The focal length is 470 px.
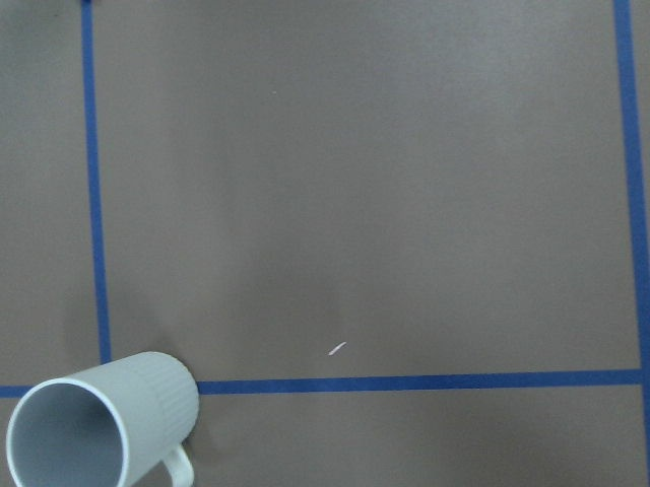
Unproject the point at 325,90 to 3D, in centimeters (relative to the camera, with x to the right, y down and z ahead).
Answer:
(-0.1, -11.1, 34.5)

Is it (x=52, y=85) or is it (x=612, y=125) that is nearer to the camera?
(x=612, y=125)

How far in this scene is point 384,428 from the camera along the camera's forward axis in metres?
0.33

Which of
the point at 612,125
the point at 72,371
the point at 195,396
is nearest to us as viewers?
the point at 612,125

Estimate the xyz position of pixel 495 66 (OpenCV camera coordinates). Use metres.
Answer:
(0.116, -0.121, 0.324)

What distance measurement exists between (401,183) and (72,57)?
28.9 centimetres

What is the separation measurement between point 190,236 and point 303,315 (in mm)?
107

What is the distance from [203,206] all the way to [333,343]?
14.3 centimetres

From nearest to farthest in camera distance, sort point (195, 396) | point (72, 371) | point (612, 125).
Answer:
point (612, 125) → point (195, 396) → point (72, 371)

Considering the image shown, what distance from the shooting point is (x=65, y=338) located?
0.38 metres

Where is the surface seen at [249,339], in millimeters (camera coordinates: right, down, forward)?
(-58, 73, 352)

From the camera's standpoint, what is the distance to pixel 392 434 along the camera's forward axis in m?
0.33

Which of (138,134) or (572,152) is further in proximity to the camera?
(138,134)

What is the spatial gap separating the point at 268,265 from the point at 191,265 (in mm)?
62

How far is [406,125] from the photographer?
33.4cm

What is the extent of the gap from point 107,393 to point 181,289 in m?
0.11

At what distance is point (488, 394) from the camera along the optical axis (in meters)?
0.32

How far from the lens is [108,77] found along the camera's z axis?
1.242 feet

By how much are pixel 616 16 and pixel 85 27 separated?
397 millimetres

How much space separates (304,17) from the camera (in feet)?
1.15

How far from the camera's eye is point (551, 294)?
31.4 cm

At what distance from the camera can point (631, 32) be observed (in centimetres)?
30.8
